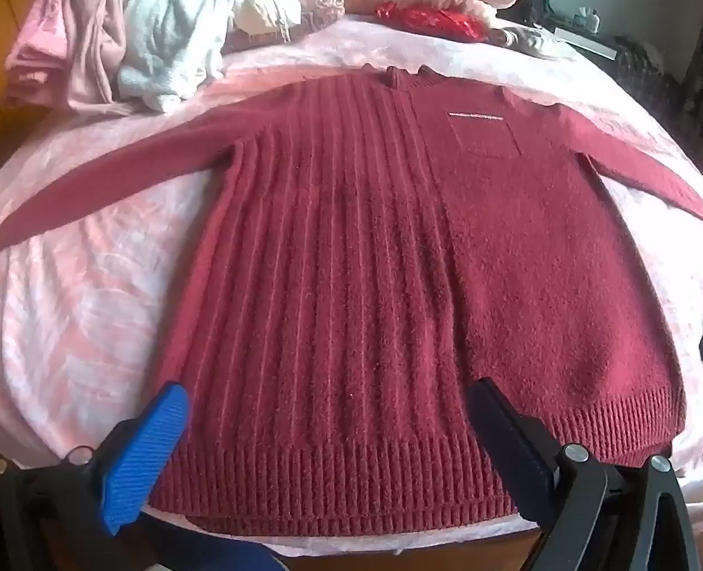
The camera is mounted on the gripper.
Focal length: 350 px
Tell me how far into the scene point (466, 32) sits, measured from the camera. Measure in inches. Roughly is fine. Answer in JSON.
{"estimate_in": 27}
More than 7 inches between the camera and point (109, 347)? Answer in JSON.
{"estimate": true}
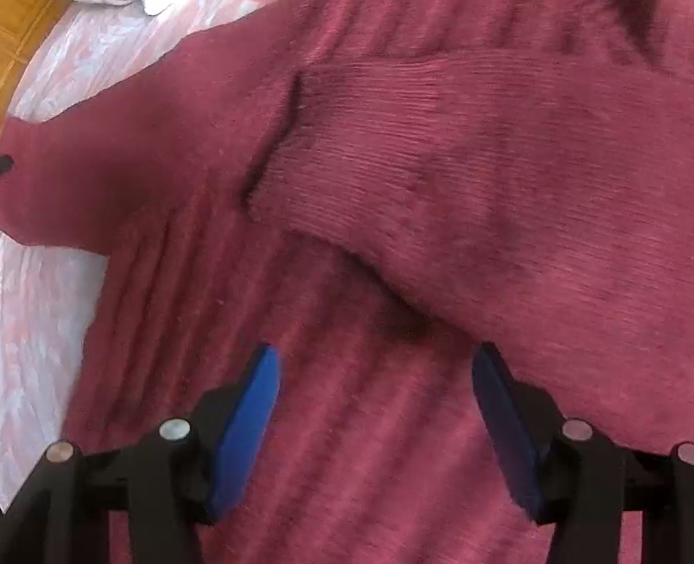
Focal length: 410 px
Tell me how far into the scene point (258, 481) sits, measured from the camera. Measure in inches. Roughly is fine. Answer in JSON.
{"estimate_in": 6}
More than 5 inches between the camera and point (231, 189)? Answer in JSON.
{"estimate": true}
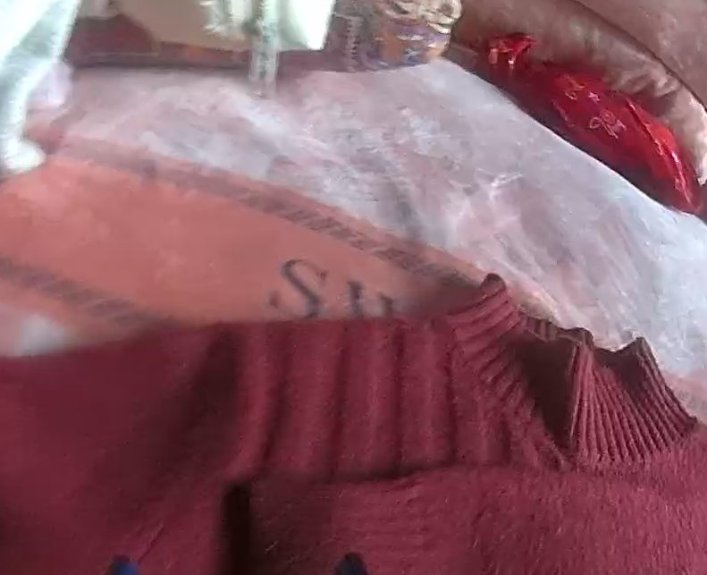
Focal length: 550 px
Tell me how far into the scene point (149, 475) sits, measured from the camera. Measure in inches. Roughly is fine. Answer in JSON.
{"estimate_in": 7}
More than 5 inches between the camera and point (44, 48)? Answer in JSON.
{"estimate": true}
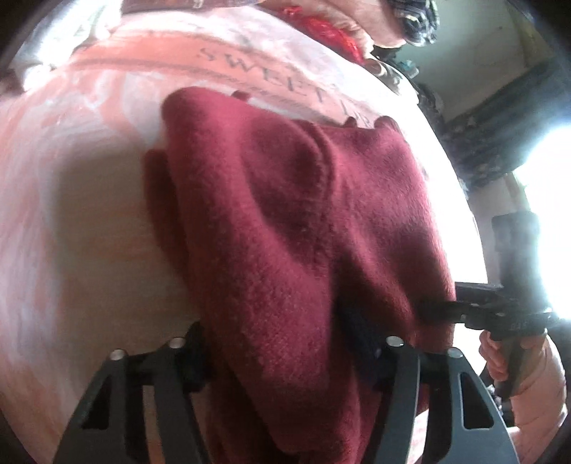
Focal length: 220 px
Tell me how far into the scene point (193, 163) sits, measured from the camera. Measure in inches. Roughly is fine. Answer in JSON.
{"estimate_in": 3}
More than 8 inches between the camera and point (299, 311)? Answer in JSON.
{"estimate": false}
